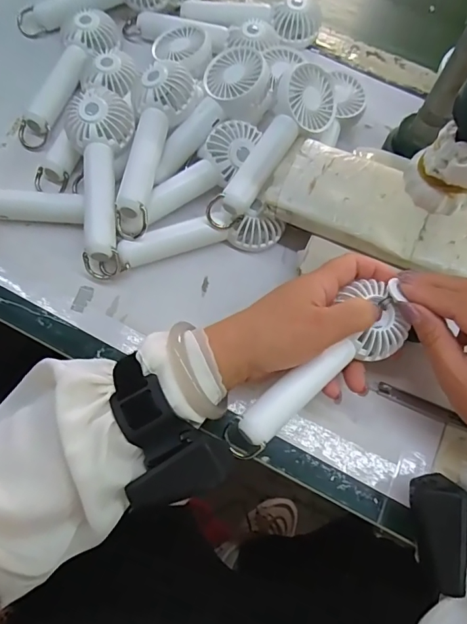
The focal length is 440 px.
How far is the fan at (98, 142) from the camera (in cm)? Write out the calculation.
Edges: (105, 87), (86, 269)
Real size ≈ 15.4 cm
Size in the image = √((105 − 86)² + (269 − 87)²) = 183 px
Distance = focal length × real size / size in the image = 440 × 15.4 / 183 = 37.0 cm
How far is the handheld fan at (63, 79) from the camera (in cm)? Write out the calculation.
Edges: (39, 3), (39, 149)
Real size ≈ 14.3 cm
Size in the image = 149 − 3 = 146 px
Distance = focal length × real size / size in the image = 440 × 14.3 / 146 = 43.1 cm
